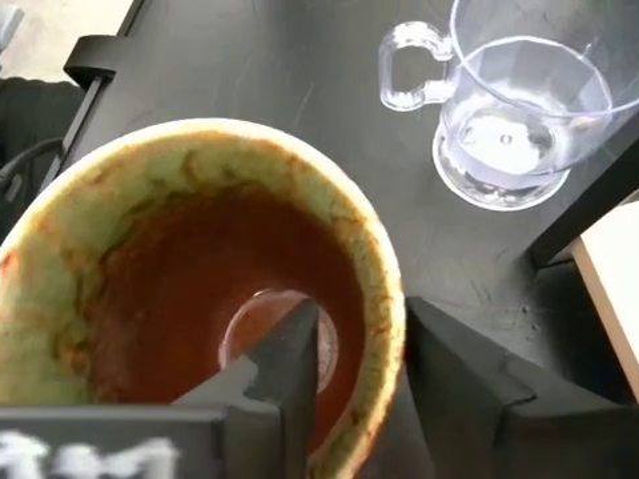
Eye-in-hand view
Identify the one closer to the camera: the spot at 108,266 or the spot at 597,166. Use a full sentence. Of the spot at 108,266 and the spot at 597,166, the camera is closer to the spot at 108,266.
Find the depth of the mug @ 177,288. Use a full sentence. The depth of the mug @ 177,288 is 0.153 meters.
Say which is nearer to the lens: the spot at 376,85 or the spot at 566,447. Use a full sentence. The nearer to the camera, of the spot at 376,85 and the spot at 566,447, is the spot at 566,447.
Compute the norm of the vector from the spot at 597,166 to the mug @ 177,288. Use a full sentence. A straight line from the spot at 597,166 to the mug @ 177,288 would be 0.197 meters long.
